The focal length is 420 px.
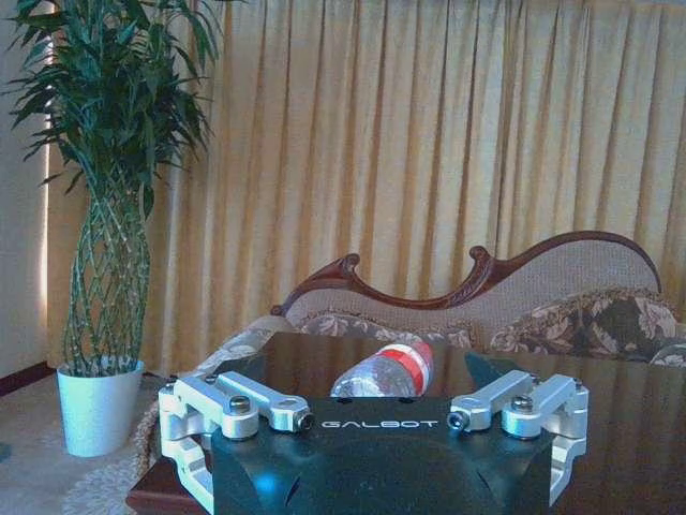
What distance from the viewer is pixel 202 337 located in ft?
7.99

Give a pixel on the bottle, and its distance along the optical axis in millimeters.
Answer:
(388, 371), 381 millimeters

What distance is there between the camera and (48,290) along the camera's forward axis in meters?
2.43

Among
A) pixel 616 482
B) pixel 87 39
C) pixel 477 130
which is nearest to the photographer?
pixel 616 482

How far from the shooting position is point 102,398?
1687 millimetres

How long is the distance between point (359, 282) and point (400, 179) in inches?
30.40

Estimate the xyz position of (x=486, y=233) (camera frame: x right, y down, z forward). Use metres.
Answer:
(0.769, -0.161, 2.308)

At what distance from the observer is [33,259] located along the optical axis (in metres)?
2.35

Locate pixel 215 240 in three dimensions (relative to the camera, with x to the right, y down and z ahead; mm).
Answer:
(-740, -126, 2406)

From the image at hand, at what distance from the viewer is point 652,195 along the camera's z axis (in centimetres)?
233.9

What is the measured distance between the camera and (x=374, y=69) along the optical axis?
232.8 centimetres

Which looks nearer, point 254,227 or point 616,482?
point 616,482

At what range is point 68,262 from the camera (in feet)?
7.85

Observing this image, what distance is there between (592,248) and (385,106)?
4.203 feet

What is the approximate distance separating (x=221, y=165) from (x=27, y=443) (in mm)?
1591

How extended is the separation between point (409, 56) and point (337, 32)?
0.42 m

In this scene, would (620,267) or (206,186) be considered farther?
(206,186)

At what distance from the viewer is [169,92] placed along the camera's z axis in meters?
1.71
